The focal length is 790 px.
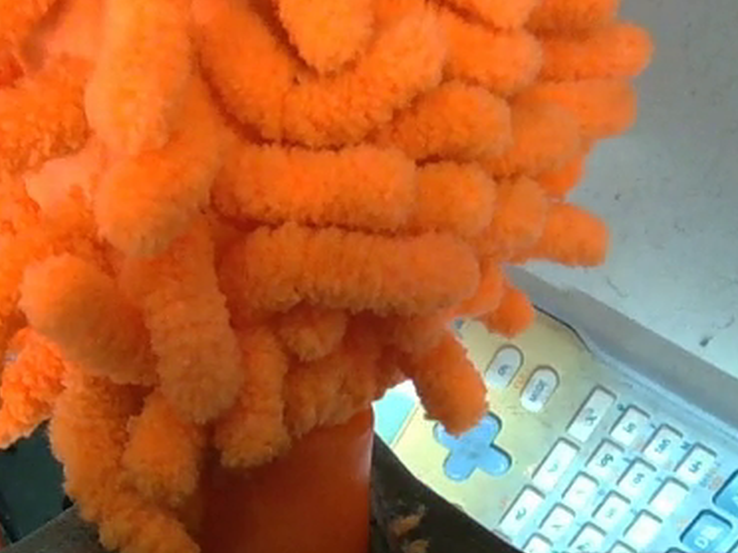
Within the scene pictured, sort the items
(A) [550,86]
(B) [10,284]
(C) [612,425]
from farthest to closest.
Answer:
(C) [612,425] → (A) [550,86] → (B) [10,284]

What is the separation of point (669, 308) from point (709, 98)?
0.167 feet

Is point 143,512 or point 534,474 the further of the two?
point 534,474

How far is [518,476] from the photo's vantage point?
207 millimetres

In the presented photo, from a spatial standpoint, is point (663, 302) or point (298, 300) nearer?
point (298, 300)

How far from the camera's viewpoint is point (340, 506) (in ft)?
0.286

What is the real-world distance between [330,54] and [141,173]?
0.063ft

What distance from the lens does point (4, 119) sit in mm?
66

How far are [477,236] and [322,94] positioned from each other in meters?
0.023

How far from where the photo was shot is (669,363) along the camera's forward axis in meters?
0.203

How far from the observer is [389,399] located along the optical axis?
214 millimetres

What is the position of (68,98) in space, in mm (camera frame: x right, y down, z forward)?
(-26, -16, 68)

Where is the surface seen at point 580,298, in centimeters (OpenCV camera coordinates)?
(5.4, 0.6, 21.1)

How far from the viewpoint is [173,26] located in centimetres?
6.6

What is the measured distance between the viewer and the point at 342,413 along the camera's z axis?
0.274 feet

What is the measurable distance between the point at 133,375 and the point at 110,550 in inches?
0.77

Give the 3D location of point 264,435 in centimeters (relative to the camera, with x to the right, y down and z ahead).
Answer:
(-1.0, 1.5, 7.5)

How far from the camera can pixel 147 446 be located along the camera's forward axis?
0.073 metres

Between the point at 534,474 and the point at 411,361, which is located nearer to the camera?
the point at 411,361

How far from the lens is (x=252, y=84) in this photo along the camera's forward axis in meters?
0.071

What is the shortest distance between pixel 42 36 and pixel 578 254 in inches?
2.68

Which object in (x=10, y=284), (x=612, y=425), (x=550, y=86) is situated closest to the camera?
(x=10, y=284)

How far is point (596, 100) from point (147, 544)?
0.233 feet
